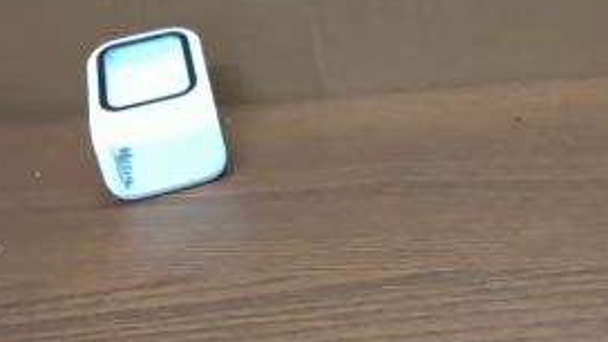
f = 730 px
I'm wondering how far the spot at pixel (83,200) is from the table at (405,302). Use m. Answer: 0.288 m
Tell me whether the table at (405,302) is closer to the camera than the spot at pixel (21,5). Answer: yes
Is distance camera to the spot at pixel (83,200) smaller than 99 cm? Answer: yes
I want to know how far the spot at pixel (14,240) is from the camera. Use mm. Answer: 535 mm
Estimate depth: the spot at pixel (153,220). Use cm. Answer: 52.2 cm
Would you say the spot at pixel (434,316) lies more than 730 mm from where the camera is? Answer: no
